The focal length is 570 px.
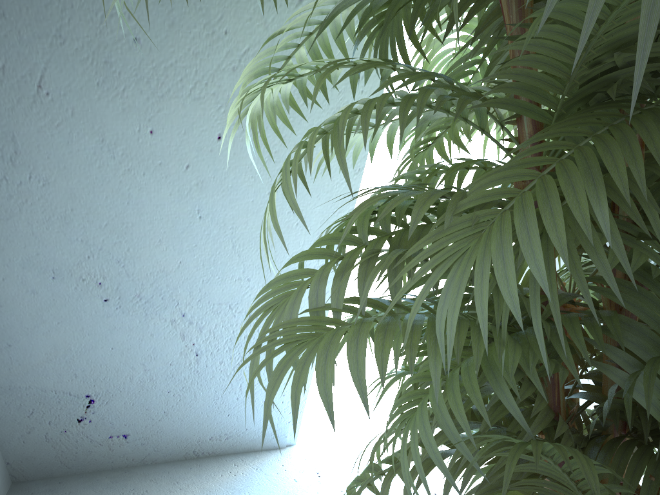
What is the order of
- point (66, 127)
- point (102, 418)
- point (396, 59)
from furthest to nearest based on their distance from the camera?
point (102, 418) → point (66, 127) → point (396, 59)

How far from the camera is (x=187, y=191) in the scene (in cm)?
151

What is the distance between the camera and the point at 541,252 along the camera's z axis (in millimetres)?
408

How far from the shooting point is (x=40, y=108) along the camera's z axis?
127 cm

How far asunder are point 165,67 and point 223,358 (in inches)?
42.1

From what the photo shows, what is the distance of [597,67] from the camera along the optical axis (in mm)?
503

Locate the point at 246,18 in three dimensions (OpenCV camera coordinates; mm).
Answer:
(-183, -502, 1252)

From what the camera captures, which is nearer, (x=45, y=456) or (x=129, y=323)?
(x=129, y=323)

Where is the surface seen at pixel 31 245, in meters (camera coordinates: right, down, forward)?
(-0.79, 0.00, 1.51)

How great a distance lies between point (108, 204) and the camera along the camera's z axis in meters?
1.48

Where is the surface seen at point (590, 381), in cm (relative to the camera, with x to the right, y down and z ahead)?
(106, 54, 231)

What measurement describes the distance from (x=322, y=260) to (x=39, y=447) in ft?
4.20

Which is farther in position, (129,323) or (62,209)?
(129,323)

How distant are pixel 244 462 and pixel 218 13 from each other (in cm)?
179

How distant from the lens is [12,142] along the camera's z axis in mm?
1309

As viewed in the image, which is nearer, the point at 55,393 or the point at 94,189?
the point at 94,189

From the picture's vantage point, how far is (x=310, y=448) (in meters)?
2.48

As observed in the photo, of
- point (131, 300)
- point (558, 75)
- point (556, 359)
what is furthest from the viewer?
point (131, 300)

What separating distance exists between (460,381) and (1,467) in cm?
203

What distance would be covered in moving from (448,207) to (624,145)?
0.15 m

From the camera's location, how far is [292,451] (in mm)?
2456

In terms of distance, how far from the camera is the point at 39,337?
173cm

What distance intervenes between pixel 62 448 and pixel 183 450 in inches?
17.9
